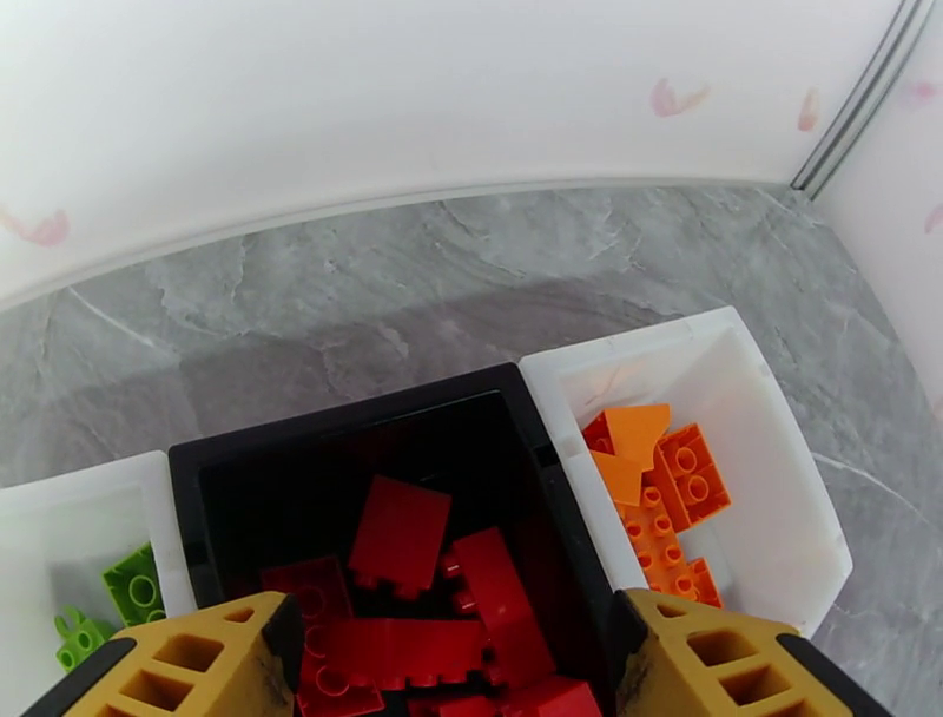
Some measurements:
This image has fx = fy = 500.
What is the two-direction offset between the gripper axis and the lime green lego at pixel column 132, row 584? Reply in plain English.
I'd say 0.134 m to the left and 0.061 m down.
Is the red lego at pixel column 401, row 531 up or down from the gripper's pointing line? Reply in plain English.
In the gripper's frame, pointing straight at the red lego at pixel column 401, row 531 requires the gripper to move down.
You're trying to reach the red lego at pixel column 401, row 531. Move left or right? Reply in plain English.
Hmm, left.
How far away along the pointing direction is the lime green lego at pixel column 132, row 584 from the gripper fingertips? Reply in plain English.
About 0.039 m.
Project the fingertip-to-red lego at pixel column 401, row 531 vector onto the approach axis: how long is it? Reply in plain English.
About 0.073 m, forward only.
